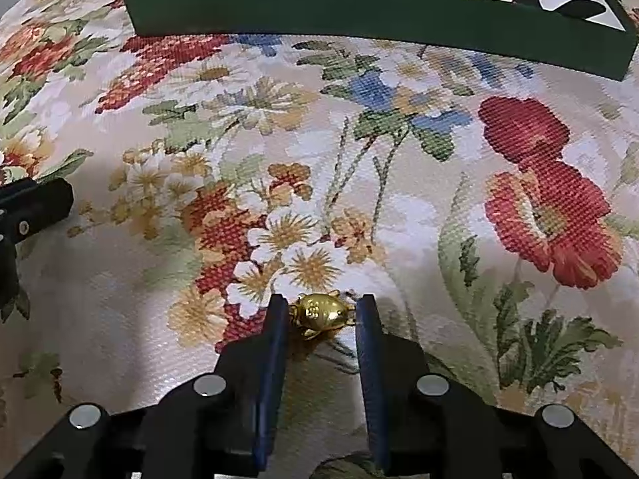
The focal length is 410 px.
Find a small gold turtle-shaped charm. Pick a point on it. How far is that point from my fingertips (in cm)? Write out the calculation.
Where the fingertips would meet: at (326, 320), depth ≈ 12.9 cm
Small gold turtle-shaped charm: at (314, 313), depth ≈ 12.5 cm
Forward = object depth - fingertip depth = 12.5 - 12.9 = -0.4 cm
Right of the fingertips ≈ -0.4 cm
Down from the fingertips ≈ -0.3 cm
Distance = sqrt(forward^2 + right^2 + down^2) = sqrt((-0.4)^2 + (-0.4)^2 + (-0.3)^2) = 0.6 cm
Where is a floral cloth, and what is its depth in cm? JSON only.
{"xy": [636, 253], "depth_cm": 13.1}
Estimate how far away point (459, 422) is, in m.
0.07
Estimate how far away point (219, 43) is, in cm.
23.3
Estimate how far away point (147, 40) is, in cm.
24.7
